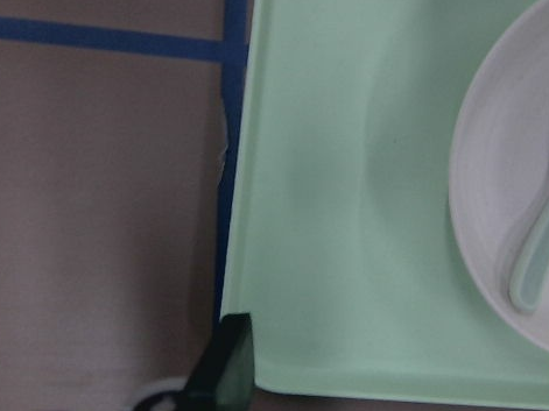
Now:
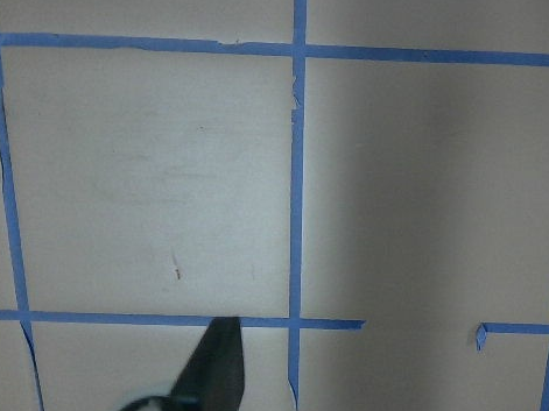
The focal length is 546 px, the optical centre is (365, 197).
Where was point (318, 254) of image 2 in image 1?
out of view
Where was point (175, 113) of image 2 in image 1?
out of view
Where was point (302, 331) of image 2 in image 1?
out of view
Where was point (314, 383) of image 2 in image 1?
out of view
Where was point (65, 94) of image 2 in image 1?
out of view
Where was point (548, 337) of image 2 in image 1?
out of view
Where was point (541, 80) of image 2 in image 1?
out of view
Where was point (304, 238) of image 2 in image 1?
out of view
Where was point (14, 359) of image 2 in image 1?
out of view
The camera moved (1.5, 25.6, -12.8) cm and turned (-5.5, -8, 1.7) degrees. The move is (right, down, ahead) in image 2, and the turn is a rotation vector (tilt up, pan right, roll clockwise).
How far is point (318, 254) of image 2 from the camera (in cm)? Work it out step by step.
Same point in image 1: out of view, so can't triangulate
Depth by eye ≈ 47.6 cm
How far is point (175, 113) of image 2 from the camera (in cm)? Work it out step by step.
Same point in image 1: out of view, so can't triangulate
Depth by eye ≈ 44.1 cm
